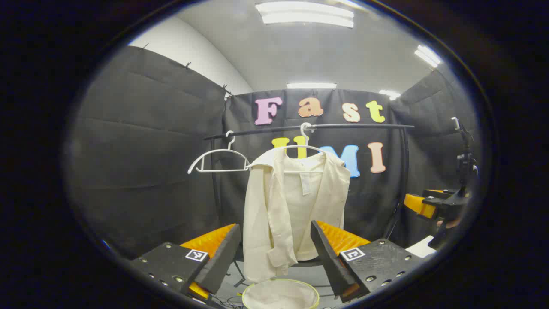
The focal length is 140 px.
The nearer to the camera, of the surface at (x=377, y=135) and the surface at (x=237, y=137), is the surface at (x=377, y=135).
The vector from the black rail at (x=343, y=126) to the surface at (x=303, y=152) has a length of 655 mm.
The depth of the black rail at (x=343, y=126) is 465 mm.
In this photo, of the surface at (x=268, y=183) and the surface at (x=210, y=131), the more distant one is the surface at (x=210, y=131).
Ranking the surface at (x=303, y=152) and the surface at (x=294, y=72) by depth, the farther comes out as the surface at (x=294, y=72).
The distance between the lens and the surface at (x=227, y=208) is 1087 mm.
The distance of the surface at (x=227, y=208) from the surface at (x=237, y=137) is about 746 mm.
